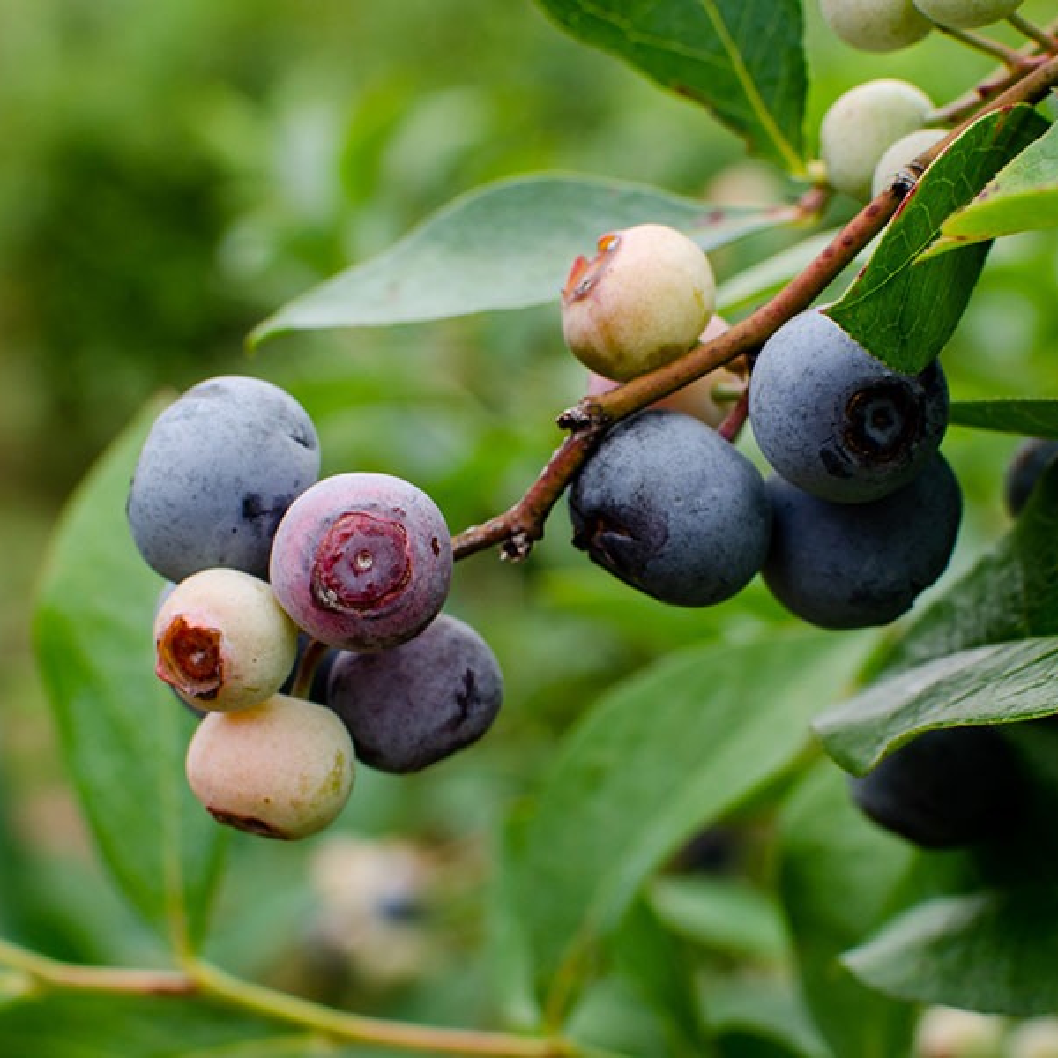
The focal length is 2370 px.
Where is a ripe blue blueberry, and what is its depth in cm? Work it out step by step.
Pixel: (219, 476)
Endpoints: (154, 568), (281, 390)
Size in pixels = sqrt((281 - 154)^2 + (568 - 390)^2) = 219 px
True size: about 1.6 cm
Depth = focal length * true size / size in pixels = 2370 * 1.6 / 219 = 17.3 cm
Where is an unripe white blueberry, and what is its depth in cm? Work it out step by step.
Pixel: (272, 766)
Endpoints: (187, 766), (355, 769)
Size in pixels = sqrt((355 - 187)^2 + (769 - 766)^2) = 168 px
True size: about 1.2 cm
Depth = focal length * true size / size in pixels = 2370 * 1.2 / 168 = 16.9 cm
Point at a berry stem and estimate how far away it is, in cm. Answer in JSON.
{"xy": [757, 325], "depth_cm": 16.9}
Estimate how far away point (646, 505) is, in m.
0.17
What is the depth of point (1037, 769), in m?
0.20
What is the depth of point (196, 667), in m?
0.17
